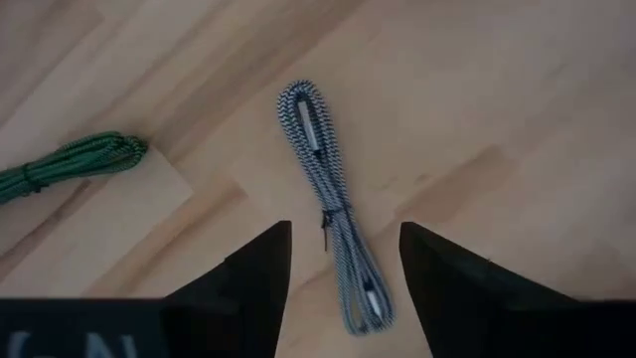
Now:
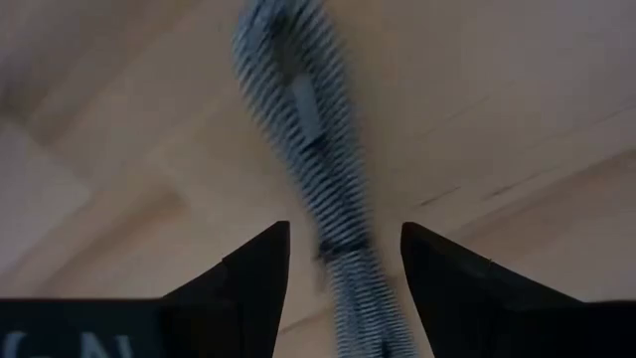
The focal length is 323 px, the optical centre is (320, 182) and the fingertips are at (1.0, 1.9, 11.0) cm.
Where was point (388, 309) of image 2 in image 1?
[370, 256]
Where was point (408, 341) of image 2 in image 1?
[385, 283]
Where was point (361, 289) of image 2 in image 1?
[351, 243]
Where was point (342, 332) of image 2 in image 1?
[341, 279]
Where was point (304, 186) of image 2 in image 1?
[310, 175]
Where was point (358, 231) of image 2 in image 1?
[344, 200]
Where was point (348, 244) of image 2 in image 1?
[341, 212]
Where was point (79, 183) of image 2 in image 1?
[187, 187]
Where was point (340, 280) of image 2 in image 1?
[337, 236]
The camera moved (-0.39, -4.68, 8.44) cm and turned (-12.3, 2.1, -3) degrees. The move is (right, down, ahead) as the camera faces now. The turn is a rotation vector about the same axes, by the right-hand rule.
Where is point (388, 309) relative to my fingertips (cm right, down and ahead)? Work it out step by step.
In image 1: (370, 256)
Lens distortion: small
With the camera's turn undone = (370, 256) rotated by (12.3, -2.1, 3) degrees = (355, 187)
Shift in y = 187 - 309 = -122 px
Pixels from centre = 187 - 182 = 5 px
Depth = (focal length × move down - pixels from centre × move ahead) / shift = (323 × (-4.68) - 5 × 8.44) / (-122) = (-1511.64 - 42.2) / (-122) = -1553.84 / (-122) = 12.7 cm
Right of the camera = (x - centre x) × depth / focal length = (388 - 320) × 12.7 / 323 = 2.7 cm
Down from the camera = (y - centre y) × depth / focal length = (309 - 182) × 12.7 / 323 = 5.0 cm
From the fingertips = (right, down, depth) - fingertips = (2.7, 5.0, 12.7) - (1.0, 1.9, 11.0) = (1.7, 3.1, 1.7) cm
If I closed now, would that point be between the fingertips? no
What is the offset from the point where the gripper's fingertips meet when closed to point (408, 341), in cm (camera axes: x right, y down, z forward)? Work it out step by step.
In image 1: (385, 283)
Lens distortion: small
With the camera's turn undone = (385, 283) rotated by (12.3, -2.1, 3) degrees = (367, 213)
Shift in y = 213 - 341 = -128 px
Pixels from centre = 213 - 182 = 31 px
Depth = (focal length × move down - pixels from centre × move ahead) / shift = (323 × (-4.68) - 31 × 8.44) / (-128) = (-1511.64 - 261.64) / (-128) = -1773.28 / (-128) = 13.9 cm
Right of the camera = (x - centre x) × depth / focal length = (408 - 320) × 13.9 / 323 = 3.8 cm
Down from the camera = (y - centre y) × depth / focal length = (341 - 182) × 13.9 / 323 = 6.8 cm
From the fingertips = (right, down, depth) - fingertips = (3.8, 6.8, 13.9) - (1.0, 1.9, 11.0) = (2.8, 4.9, 2.9) cm
If I closed now, would that point be between the fingertips? no
